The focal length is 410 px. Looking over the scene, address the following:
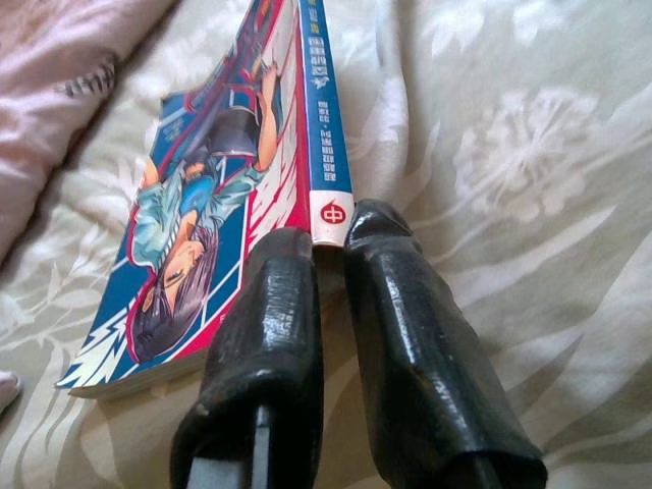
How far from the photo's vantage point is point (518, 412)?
0.12 meters

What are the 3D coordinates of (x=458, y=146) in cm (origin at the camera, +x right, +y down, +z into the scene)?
(5.8, -4.0, 17.0)

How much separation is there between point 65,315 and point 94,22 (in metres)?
0.30

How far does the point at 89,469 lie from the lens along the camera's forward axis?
168 mm

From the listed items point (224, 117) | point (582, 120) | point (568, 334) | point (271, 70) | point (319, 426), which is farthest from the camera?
point (224, 117)

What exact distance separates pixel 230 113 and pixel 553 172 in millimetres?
173

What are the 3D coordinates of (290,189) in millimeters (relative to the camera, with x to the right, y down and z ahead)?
(-10, -17, 138)

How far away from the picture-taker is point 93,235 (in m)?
0.27

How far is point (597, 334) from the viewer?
0.12 meters

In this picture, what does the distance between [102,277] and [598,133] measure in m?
0.25

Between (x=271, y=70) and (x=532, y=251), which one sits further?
(x=271, y=70)

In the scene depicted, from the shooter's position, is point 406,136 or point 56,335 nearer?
point 406,136

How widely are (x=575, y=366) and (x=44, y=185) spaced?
15.04 inches

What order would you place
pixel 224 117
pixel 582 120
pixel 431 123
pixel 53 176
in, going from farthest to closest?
pixel 53 176
pixel 224 117
pixel 431 123
pixel 582 120

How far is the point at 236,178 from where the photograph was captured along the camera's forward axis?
0.652ft

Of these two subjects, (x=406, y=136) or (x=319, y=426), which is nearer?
(x=319, y=426)

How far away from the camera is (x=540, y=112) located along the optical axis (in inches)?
6.33

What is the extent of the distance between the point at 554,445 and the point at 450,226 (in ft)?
0.25

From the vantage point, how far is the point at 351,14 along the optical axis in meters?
0.26

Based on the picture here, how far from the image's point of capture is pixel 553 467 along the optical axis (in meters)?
0.12

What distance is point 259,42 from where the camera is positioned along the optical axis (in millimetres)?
241

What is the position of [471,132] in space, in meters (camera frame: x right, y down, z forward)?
(0.064, -0.046, 0.171)

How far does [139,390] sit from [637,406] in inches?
7.21
